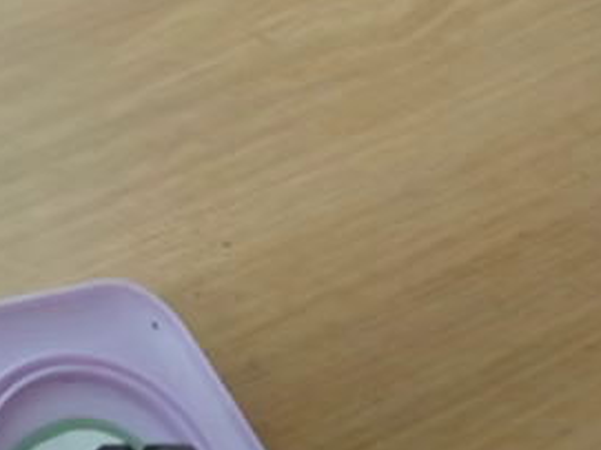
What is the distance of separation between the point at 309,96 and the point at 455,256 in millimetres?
50

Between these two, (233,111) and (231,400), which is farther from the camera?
(233,111)

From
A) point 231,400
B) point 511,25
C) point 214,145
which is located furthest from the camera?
point 511,25

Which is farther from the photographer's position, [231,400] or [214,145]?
[214,145]

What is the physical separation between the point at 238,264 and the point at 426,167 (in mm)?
49

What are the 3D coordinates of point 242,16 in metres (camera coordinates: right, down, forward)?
(-0.014, -0.050, 0.206)

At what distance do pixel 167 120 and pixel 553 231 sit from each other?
0.295 feet

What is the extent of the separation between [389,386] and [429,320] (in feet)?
0.056

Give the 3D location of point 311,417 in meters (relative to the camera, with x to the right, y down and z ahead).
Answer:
(0.002, 0.039, 0.174)

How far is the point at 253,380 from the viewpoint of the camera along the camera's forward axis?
17.5 cm

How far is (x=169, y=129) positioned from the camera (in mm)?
194

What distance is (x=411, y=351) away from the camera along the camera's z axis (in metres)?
0.182

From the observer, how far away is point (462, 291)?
18.8cm

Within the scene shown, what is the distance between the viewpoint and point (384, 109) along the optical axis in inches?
7.95

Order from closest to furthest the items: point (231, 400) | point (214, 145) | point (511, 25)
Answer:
point (231, 400) < point (214, 145) < point (511, 25)

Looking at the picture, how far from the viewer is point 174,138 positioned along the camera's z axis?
0.193m

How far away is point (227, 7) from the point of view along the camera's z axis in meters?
0.207

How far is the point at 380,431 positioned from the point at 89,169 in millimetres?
84

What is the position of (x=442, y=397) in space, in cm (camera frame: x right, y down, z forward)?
(2.9, 3.6, 17.9)

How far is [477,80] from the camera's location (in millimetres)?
208

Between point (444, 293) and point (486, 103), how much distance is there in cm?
4.9

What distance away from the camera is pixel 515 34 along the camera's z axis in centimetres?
21.4
